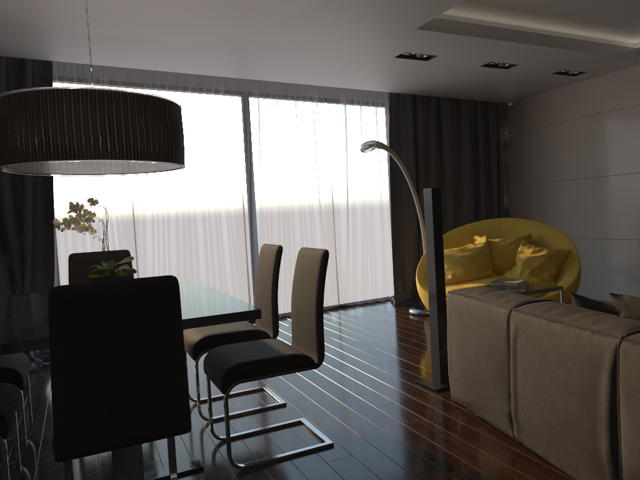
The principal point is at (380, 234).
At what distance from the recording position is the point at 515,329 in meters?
2.51

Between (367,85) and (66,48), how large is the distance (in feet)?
9.36

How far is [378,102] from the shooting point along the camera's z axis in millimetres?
6895

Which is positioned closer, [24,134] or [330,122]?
[24,134]

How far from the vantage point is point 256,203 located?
5944 mm

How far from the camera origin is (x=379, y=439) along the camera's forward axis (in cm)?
275

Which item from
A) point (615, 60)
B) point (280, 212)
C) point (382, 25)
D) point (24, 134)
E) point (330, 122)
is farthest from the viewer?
point (330, 122)

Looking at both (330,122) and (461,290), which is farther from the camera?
(330,122)

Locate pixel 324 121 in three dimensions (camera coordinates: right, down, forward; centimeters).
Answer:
(-65, -132, 642)

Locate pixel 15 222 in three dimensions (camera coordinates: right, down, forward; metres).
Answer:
(-3.07, -0.10, 4.62)

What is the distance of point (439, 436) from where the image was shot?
2749mm

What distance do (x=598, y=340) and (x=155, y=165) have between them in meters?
2.17

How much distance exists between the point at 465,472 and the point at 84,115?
2.21 meters

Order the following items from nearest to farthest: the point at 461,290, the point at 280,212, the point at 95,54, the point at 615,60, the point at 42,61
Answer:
the point at 461,290 → the point at 95,54 → the point at 42,61 → the point at 615,60 → the point at 280,212

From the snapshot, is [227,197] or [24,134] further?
[227,197]

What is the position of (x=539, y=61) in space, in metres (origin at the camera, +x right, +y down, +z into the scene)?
(1.53, -1.67, 5.30)

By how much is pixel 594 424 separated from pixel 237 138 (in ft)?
15.7

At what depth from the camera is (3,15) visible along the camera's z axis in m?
3.50

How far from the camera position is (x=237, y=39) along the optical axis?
165 inches

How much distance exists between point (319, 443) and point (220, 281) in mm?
3333

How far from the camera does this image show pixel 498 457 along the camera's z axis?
2491 millimetres

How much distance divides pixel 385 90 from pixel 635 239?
3.15m

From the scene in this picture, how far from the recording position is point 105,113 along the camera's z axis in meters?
2.34
